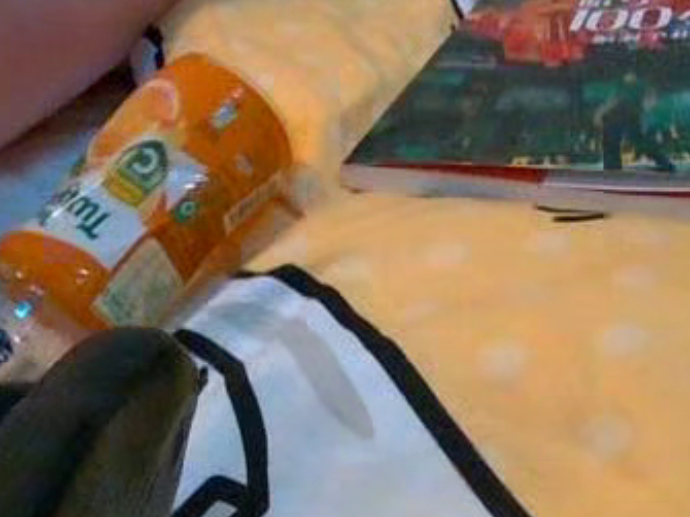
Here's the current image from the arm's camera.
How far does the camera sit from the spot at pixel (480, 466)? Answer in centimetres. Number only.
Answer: 18.6
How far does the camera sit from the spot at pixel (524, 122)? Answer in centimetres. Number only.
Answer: 30.0
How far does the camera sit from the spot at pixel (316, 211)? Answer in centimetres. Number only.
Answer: 27.5
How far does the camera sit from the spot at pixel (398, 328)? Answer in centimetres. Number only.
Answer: 22.0
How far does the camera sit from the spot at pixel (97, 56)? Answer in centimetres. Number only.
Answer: 36.1
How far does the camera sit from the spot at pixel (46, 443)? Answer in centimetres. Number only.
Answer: 7.2
